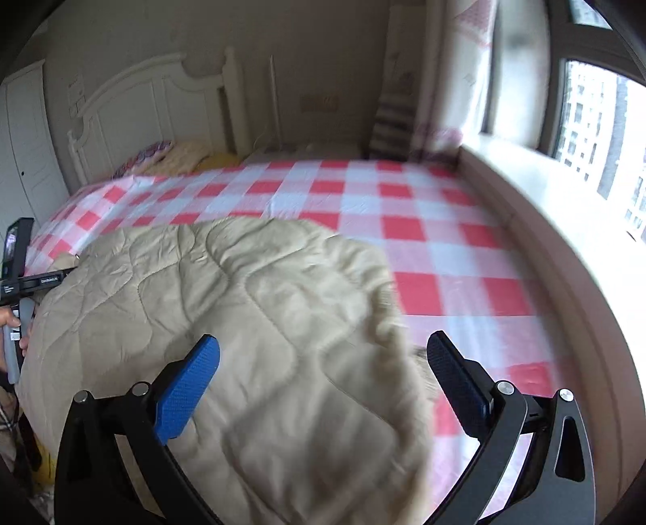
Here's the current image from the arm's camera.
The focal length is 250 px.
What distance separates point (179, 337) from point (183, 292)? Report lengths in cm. 3.5cm
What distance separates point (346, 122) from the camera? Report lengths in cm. 101.8cm
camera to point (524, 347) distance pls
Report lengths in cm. 18.1cm
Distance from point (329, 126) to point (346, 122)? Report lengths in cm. 7.8cm
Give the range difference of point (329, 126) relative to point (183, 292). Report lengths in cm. 88.4cm
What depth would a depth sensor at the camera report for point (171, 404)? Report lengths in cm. 6.2cm
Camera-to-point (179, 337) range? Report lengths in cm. 12.8cm
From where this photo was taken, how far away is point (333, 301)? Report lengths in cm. 15.5cm
